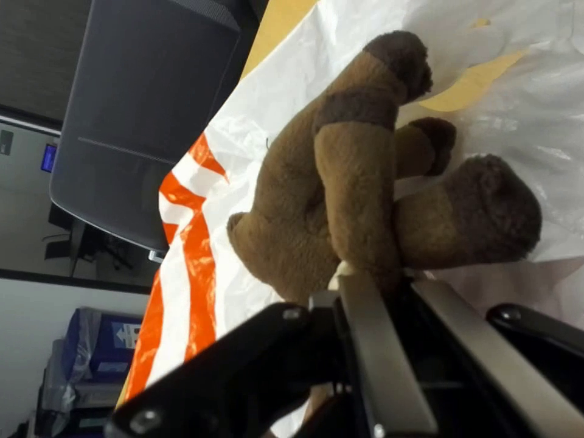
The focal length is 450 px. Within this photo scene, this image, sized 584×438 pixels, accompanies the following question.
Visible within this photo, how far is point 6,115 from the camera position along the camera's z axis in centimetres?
293.1

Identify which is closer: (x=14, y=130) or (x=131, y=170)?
(x=131, y=170)

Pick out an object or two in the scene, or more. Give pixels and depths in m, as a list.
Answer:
- bag (578, 121): 0.188 m
- toy (293, 237): 0.169 m

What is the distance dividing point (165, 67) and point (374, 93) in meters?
0.839

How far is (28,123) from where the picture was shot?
297.6 cm

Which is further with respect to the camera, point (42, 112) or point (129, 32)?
point (42, 112)

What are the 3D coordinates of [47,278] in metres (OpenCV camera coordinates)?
(-2.030, 0.492, 3.685)

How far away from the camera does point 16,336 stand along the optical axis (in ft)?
12.393

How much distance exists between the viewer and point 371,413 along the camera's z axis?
7.6cm

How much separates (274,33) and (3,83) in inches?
119.29

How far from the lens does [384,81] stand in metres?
0.143

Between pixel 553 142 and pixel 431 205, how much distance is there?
0.100 metres

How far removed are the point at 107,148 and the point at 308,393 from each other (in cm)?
86.8

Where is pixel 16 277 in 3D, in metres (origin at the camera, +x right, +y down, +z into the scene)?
(-2.206, 0.465, 3.554)

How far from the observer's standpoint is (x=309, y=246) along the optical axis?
16.7 cm

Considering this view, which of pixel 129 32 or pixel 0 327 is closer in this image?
pixel 129 32

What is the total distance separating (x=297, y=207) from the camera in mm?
167

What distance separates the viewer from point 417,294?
0.436 feet
